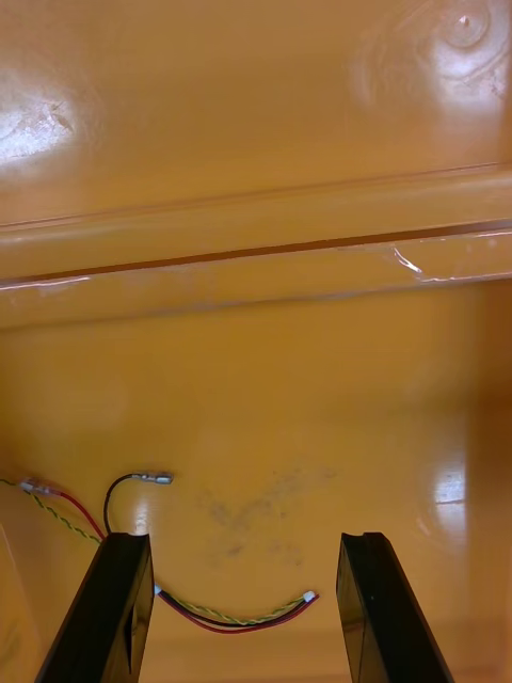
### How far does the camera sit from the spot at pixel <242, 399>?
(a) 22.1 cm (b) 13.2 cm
a

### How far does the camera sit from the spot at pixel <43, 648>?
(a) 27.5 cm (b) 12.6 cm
a

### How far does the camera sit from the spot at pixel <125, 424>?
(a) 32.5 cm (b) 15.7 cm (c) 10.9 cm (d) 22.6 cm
d

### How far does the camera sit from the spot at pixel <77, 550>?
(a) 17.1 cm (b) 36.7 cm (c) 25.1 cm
c

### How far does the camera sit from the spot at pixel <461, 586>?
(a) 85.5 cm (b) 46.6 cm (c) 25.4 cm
c

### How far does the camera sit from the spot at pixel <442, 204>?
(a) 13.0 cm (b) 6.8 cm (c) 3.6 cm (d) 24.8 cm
a

